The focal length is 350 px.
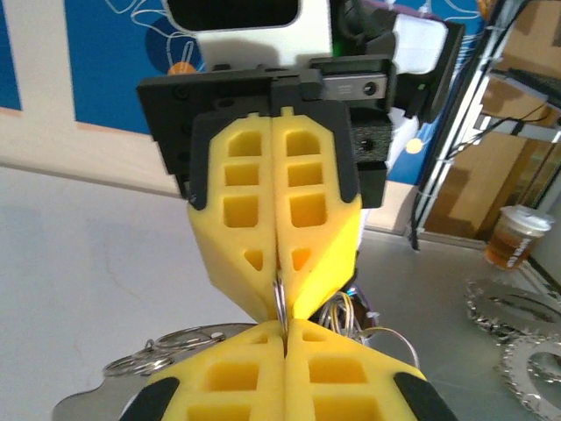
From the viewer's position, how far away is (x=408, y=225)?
2.656 feet

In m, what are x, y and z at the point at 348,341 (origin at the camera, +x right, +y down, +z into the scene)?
(0.015, 0.029, 0.077)

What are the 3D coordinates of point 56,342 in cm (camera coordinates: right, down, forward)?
(-27.9, 16.5, 42.4)

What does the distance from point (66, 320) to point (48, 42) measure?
1.793ft

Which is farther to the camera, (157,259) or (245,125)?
(157,259)

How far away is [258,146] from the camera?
113 mm

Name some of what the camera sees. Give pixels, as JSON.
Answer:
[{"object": "keyring", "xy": [279, 300]}]

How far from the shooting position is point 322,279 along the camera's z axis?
0.307 feet

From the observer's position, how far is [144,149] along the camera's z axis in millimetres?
763

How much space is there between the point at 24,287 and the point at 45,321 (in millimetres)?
79

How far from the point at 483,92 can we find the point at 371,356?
28.67 inches

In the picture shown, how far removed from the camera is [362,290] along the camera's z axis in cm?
62.0

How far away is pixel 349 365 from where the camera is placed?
0.071 meters

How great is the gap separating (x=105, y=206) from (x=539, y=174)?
1.123m

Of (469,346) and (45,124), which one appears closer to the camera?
(469,346)

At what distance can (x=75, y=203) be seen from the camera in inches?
27.25

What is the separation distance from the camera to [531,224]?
0.709 meters

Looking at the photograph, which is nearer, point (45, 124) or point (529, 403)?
point (529, 403)
